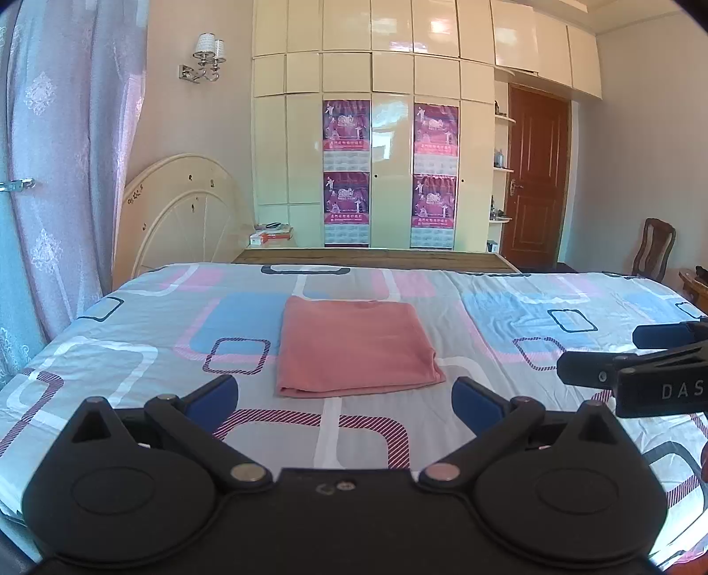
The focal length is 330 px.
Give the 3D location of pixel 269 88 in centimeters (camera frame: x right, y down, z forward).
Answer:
(-66.3, -181.3, 230.9)

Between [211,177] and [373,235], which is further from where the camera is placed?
[373,235]

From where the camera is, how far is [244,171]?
2.41 m

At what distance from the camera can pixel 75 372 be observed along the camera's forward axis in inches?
13.44

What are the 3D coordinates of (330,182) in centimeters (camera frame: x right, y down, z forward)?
(-14.3, -102.3, 268.6)

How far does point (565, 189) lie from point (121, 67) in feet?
12.99

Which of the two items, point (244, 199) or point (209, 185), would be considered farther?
point (244, 199)

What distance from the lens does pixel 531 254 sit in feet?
10.87

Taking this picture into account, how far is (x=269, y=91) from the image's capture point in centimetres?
232.3

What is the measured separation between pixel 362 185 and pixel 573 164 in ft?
8.16

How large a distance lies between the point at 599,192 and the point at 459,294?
126.16 inches

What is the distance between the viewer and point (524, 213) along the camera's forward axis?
312.6cm

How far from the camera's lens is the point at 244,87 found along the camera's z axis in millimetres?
2105

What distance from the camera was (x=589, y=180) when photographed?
2.62 metres

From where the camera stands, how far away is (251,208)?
2661 mm

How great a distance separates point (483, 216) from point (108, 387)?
9.971 ft

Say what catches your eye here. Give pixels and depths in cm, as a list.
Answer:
- pink garment (354, 345): 43.2 cm
- door (536, 177): 295.5 cm
- wardrobe (390, 155): 257.5 cm

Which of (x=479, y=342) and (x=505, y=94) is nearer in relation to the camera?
(x=479, y=342)
